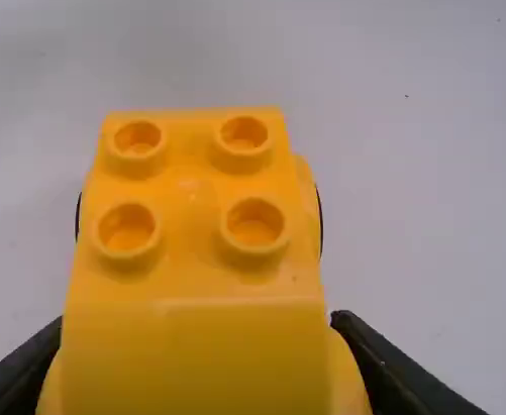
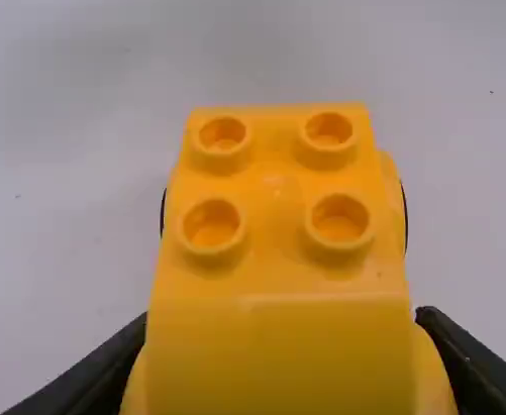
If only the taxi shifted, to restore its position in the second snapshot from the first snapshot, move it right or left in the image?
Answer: right
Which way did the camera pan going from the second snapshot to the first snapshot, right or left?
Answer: right
